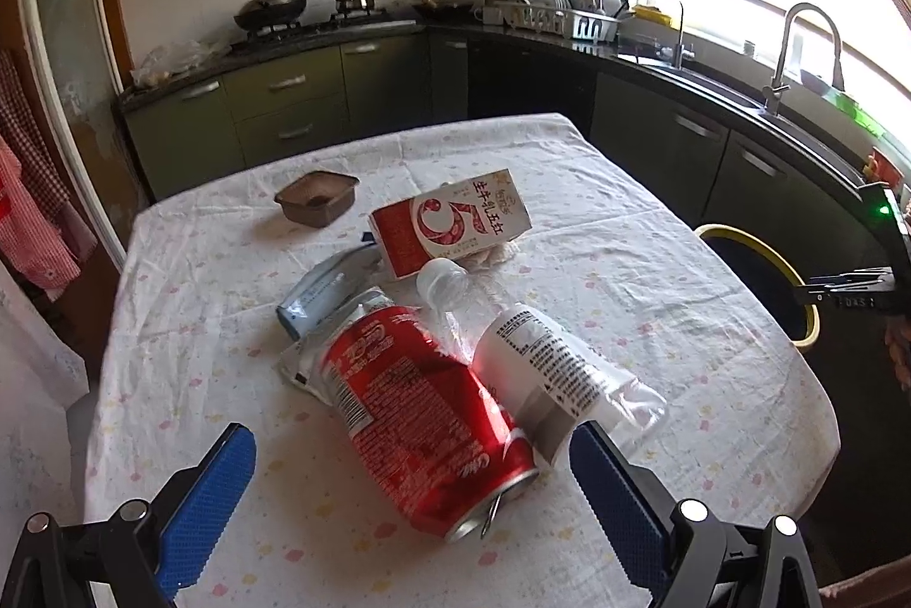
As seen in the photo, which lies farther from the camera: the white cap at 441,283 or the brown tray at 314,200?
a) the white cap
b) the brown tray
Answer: b
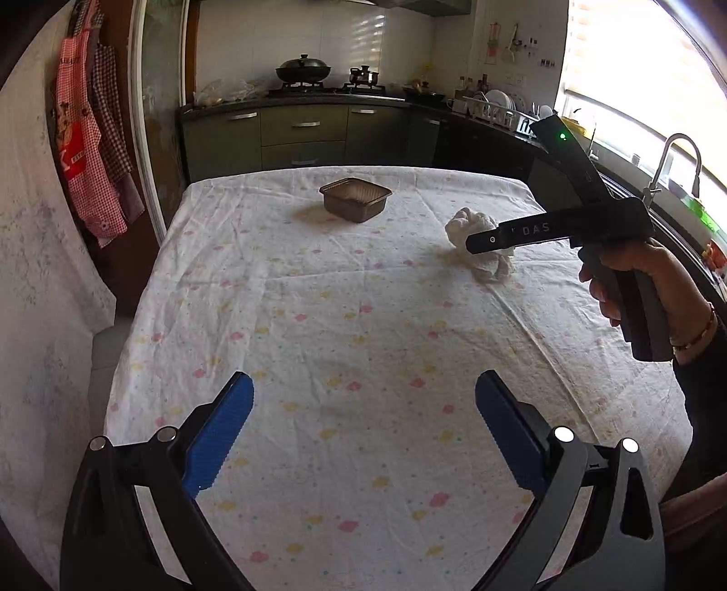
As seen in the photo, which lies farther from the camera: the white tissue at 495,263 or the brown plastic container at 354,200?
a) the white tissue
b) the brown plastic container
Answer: b
